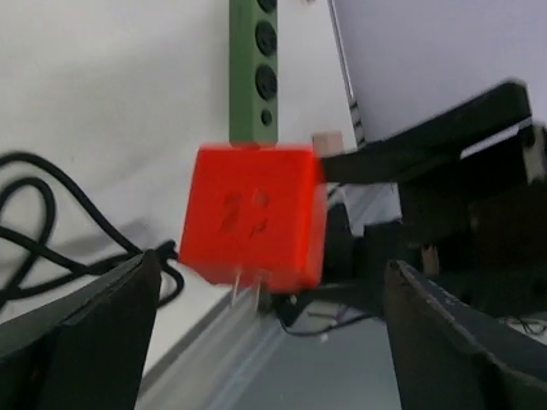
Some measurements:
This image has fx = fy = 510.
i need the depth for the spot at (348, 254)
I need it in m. 0.590 m
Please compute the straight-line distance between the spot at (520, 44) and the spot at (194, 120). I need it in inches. 18.6 in
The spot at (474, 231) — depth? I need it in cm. 25.6 cm
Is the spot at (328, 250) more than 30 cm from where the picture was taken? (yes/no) Yes
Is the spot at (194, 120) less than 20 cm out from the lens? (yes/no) No
